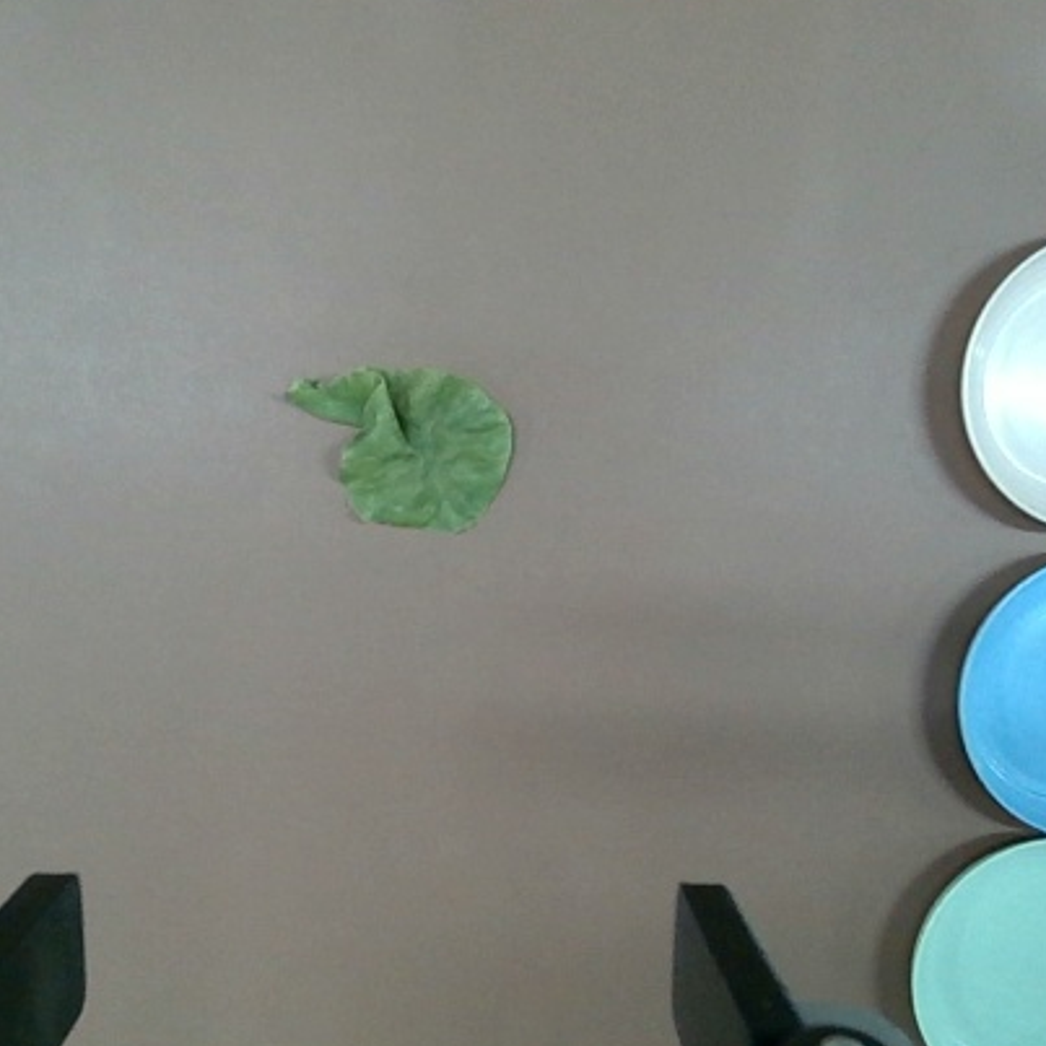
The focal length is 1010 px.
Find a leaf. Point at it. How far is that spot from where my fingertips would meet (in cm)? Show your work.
Where the fingertips would meet: pixel (381, 934), depth ≈ 16.4 cm
Leaf: pixel (426, 463), depth ≈ 65.9 cm
Ahead = object depth − fingertip depth = 65.9 − 16.4 = 49.5 cm
Right of the fingertips ≈ -0.1 cm
Down from the fingertips ≈ -12.1 cm
Straight-line distance = √(ahead² + right² + down²) = √(49.5² + (-0.1)² + (-12.1)²) = 51.0 cm
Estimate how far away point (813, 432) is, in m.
0.672
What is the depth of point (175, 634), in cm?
66.3
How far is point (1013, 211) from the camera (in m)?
0.665
